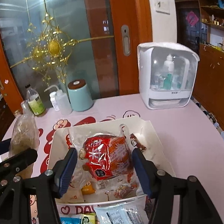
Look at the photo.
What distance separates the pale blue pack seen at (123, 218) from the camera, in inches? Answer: I'd say 6.8 in.
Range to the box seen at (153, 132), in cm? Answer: About 32.7 cm.
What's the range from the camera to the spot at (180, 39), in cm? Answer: Depth: 216.2 cm.
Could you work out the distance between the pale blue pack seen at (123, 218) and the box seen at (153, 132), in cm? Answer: They're about 24.9 cm apart.
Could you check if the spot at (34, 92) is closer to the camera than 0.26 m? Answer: no
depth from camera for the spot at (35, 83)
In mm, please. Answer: 555 mm, roughly.
